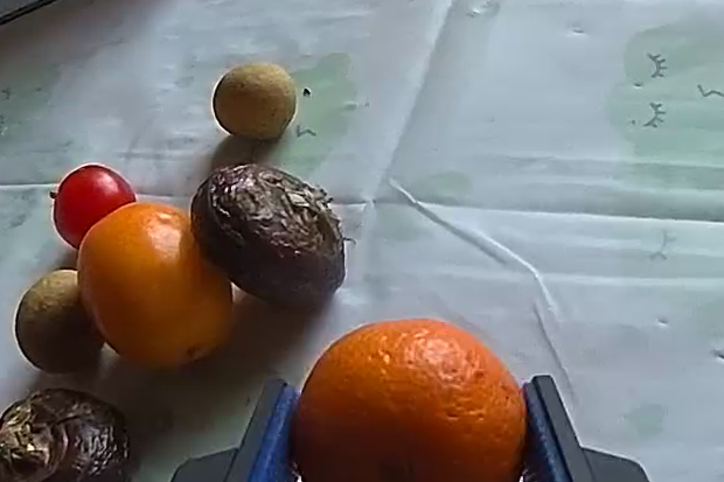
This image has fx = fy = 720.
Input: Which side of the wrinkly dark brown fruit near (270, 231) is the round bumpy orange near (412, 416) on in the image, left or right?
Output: right
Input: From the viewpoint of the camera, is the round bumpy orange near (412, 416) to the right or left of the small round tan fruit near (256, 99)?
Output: right
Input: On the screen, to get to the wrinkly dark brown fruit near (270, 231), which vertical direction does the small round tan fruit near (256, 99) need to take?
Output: down
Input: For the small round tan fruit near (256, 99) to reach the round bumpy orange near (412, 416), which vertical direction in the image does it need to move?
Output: down
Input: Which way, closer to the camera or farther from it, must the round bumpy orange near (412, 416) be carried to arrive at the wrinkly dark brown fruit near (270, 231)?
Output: farther
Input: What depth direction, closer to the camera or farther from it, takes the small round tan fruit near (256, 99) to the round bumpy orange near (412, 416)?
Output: closer
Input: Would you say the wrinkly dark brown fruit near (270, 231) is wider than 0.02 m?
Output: yes
